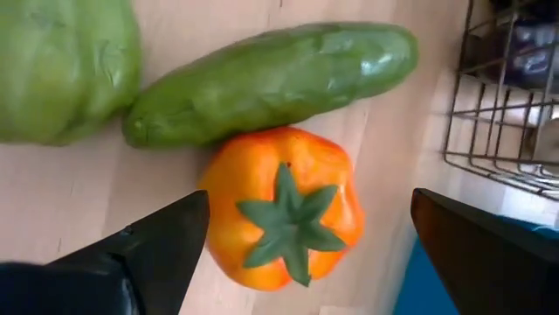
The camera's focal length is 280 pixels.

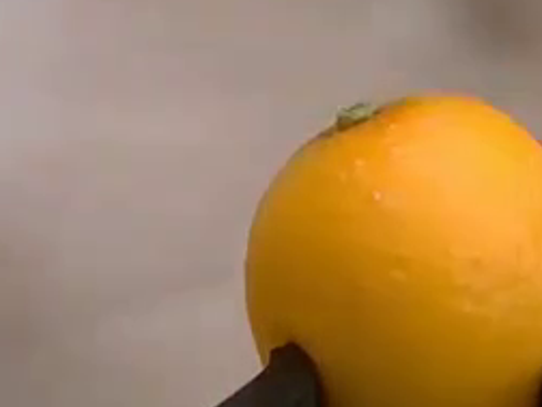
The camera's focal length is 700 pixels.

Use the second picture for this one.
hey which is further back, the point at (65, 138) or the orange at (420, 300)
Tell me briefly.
I'd go with the point at (65, 138).
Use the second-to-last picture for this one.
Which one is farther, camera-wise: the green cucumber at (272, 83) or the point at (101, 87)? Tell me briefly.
The more distant is the green cucumber at (272, 83).
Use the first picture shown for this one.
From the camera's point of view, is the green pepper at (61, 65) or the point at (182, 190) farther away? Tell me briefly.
The point at (182, 190) is the farther one.
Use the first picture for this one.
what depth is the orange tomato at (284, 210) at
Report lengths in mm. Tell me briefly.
I'd say 117 mm.
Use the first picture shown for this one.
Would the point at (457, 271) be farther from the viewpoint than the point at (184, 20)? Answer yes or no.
No
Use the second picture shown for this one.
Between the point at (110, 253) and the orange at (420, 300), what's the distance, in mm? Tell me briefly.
Best guess: 133 mm.
